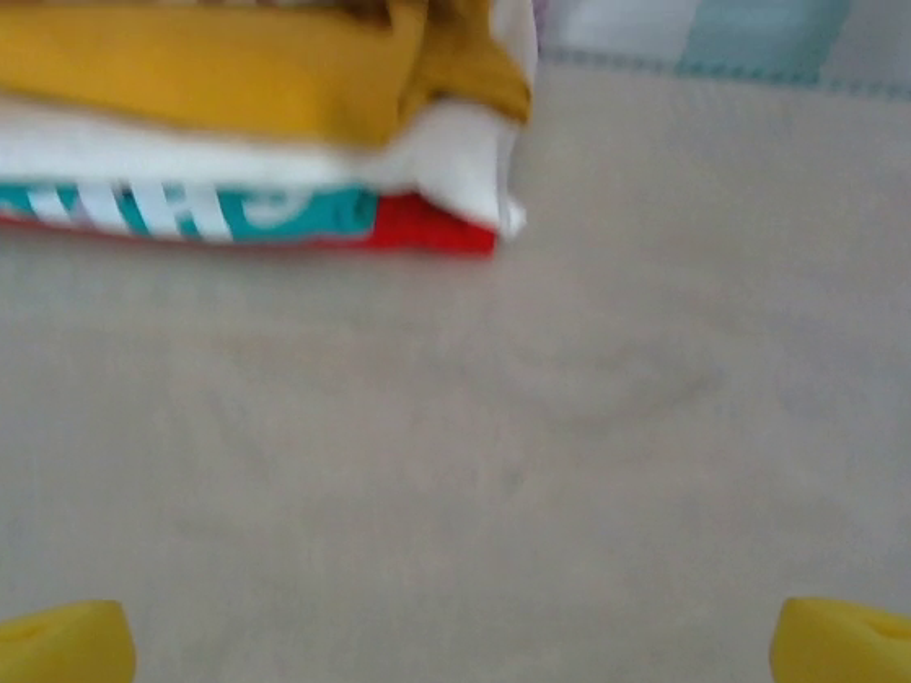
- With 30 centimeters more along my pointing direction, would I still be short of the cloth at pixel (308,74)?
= No
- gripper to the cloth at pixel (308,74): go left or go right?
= left
